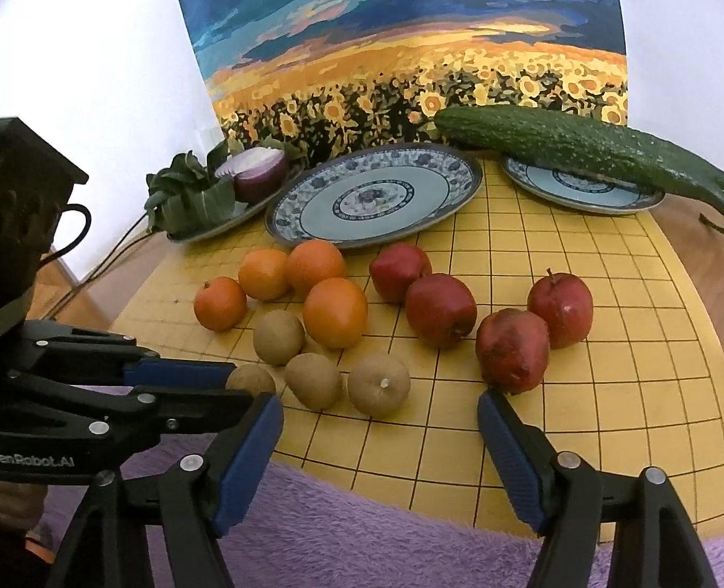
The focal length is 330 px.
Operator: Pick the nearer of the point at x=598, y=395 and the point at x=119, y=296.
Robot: The point at x=598, y=395 and the point at x=119, y=296 differ in depth, and the closer of them is the point at x=598, y=395.
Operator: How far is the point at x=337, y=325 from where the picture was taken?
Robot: From the lens, the point at x=337, y=325 is about 14.5cm away.
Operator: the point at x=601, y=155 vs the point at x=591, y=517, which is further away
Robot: Of the point at x=601, y=155 and the point at x=591, y=517, the one sitting further away is the point at x=601, y=155.
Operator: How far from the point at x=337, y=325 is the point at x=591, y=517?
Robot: The real-world distance between the point at x=591, y=517 and the point at x=337, y=325 is approximately 12.1cm.
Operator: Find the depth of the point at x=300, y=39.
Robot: By my estimate, the point at x=300, y=39 is 27.4cm from the camera.
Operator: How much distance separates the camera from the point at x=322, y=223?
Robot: From where the picture was taken, the point at x=322, y=223 is about 24.9cm away.
